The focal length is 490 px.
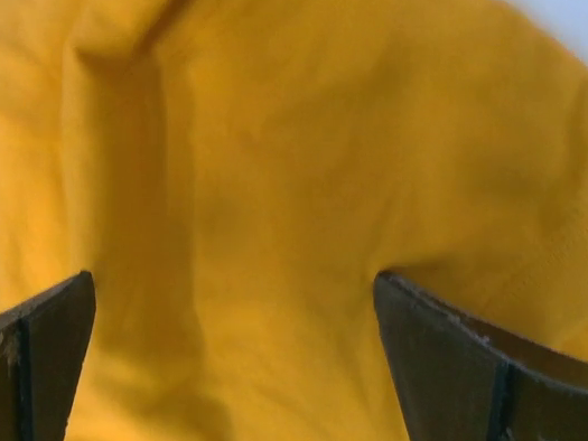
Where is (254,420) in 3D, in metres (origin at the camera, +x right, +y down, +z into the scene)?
(-0.014, 0.072, 0.173)

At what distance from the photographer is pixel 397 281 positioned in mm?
143

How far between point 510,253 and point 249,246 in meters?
0.079

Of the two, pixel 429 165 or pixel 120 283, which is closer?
pixel 429 165

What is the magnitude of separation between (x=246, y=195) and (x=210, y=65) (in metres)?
0.045

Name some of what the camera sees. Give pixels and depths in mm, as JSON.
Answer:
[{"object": "cloth", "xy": [279, 149], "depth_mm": 156}]

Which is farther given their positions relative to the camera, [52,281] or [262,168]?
[52,281]

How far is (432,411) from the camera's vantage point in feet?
0.373

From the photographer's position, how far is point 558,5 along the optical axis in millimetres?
132

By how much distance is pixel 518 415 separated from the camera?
0.263ft

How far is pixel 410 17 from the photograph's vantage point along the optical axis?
0.141 m

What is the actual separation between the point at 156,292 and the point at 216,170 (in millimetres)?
49

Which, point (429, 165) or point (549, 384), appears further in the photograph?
point (429, 165)

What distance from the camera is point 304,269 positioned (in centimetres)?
15.9

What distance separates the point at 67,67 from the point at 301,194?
8.7 centimetres

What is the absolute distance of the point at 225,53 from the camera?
0.518ft

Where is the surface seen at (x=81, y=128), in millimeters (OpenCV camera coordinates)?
(-70, -30, 152)

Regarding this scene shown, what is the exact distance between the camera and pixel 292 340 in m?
0.163
